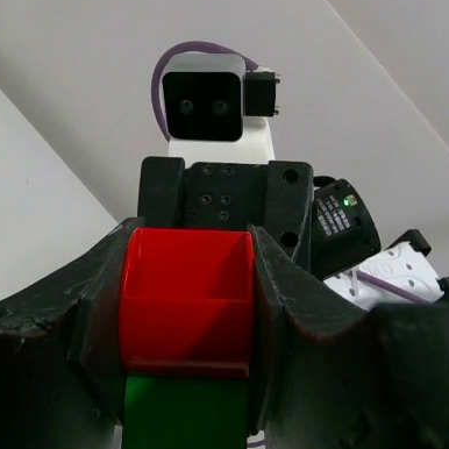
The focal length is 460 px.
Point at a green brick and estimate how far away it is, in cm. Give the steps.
Location: (177, 417)
Opposite edges: (125, 416), (246, 418)
Span in the image = √((246 - 125)² + (418 - 416)²) = 121 px
Physical span ≈ 2.9 cm
Distance from the camera = focal length × physical span / span in the image = 460 × 2.9 / 121 = 11.0 cm
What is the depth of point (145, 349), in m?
0.108
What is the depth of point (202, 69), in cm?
23.3
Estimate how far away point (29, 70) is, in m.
0.916
